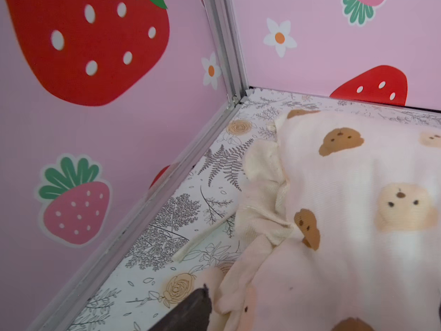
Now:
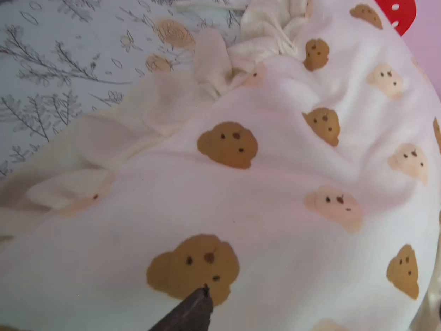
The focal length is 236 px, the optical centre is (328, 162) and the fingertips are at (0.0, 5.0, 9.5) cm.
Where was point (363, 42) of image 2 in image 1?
[347, 180]
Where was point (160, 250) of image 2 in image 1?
out of view
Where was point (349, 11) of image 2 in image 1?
[319, 152]
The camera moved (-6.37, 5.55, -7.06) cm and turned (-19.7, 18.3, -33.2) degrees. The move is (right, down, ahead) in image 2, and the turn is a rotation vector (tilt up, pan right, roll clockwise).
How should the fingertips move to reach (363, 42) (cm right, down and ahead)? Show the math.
Match in image 1: (347, 180)
Lens distortion: small
Without the rotation = (347, 180) rotated by (19.7, -18.3, 33.2) degrees = (284, 86)
Parallax in x = 284 - 363 = -79 px
Pixels from centre = 284 - 328 = -44 px
Depth = (focal length * move right - pixels from centre * move ahead) / parallax = (236 * (-6.37) - (-44) * (-7.06)) / (-79) = (-1503.32 - 310.64) / (-79) = -1813.96 / (-79) = 23.0 cm
Right of the camera ~ 3.4 cm
Down from the camera ~ -10.9 cm
Offset = (right, down, depth) - fingertips = (3.4, -10.9, 23.0) - (0.0, 5.0, 9.5) = (3.4, -15.9, 13.5) cm
Between the fingers? no
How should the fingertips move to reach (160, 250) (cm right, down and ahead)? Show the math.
Match in image 1: out of view, so can't triangulate
Depth ~ 11.9 cm
Right of the camera ~ -8.5 cm
Down from the camera ~ 4.2 cm
Offset = (right, down, depth) - fingertips = (-8.5, 4.2, 11.9) - (0.0, 5.0, 9.5) = (-8.5, -0.8, 2.4) cm
Between the fingers? no
